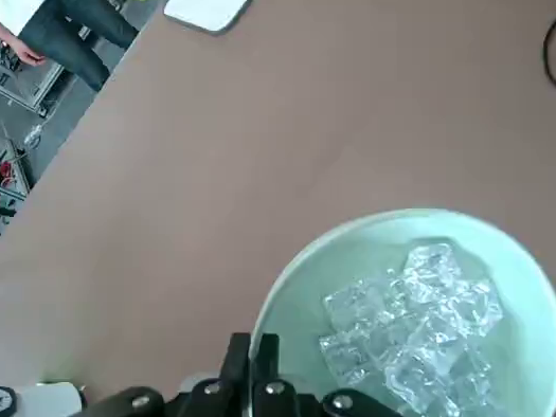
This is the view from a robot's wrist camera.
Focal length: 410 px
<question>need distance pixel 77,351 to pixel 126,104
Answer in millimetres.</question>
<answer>531 millimetres</answer>
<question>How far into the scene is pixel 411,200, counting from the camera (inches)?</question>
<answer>16.6 inches</answer>
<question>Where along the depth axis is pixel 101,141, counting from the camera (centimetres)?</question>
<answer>91.0 centimetres</answer>
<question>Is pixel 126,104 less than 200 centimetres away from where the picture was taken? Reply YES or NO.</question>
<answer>YES</answer>
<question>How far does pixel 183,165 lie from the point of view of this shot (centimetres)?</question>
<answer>68.5 centimetres</answer>
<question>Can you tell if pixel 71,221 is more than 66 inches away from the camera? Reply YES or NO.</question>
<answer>NO</answer>
